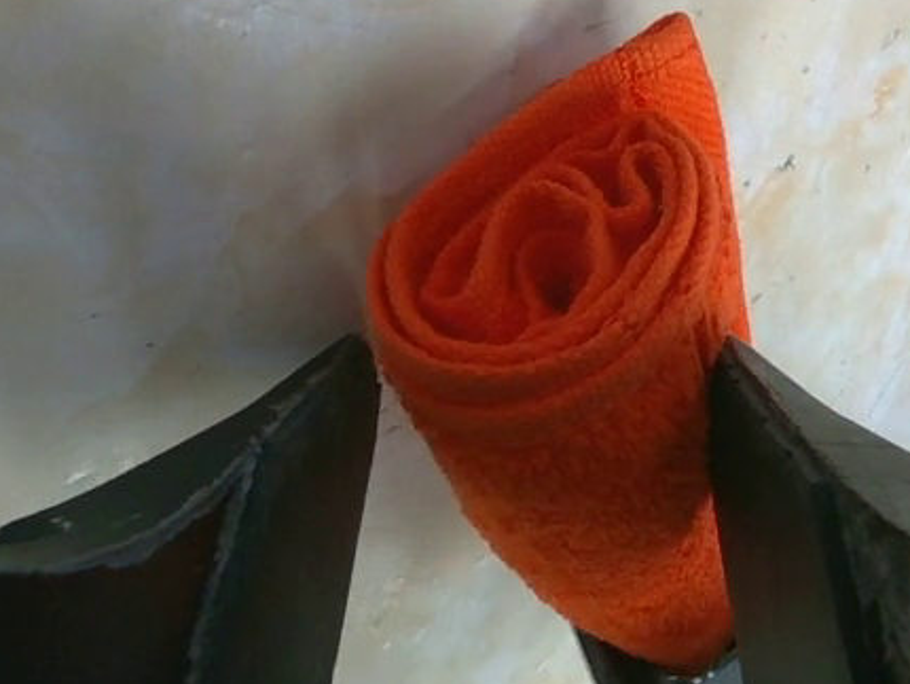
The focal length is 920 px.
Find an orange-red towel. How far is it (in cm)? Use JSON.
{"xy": [559, 303], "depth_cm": 13.1}
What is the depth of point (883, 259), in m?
0.278
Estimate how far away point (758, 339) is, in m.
0.245
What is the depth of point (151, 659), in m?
0.063
